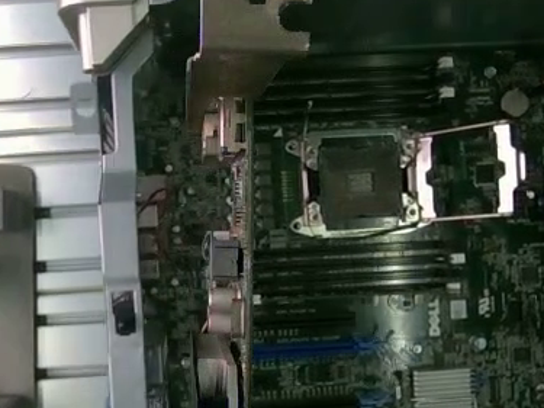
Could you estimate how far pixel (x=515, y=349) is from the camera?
Around 0.429 metres.
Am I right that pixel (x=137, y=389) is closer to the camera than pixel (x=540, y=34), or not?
Yes.
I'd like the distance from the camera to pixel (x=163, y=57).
Around 0.391 metres.
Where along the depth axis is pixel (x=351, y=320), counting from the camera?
Around 0.411 metres.
